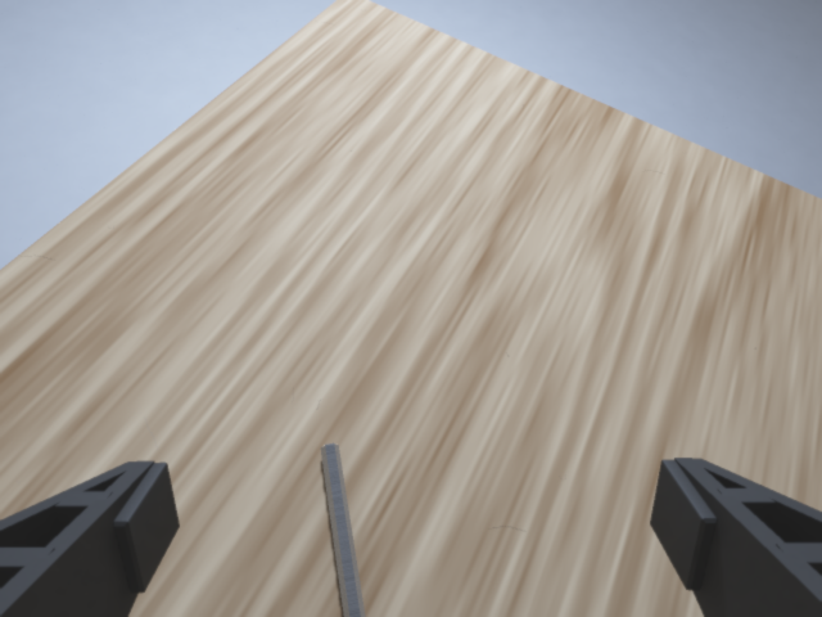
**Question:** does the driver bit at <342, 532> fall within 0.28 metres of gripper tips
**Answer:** Yes

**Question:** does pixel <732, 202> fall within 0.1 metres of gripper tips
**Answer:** No

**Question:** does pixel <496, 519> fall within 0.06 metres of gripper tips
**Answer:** No

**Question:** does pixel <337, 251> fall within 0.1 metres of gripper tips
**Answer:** No

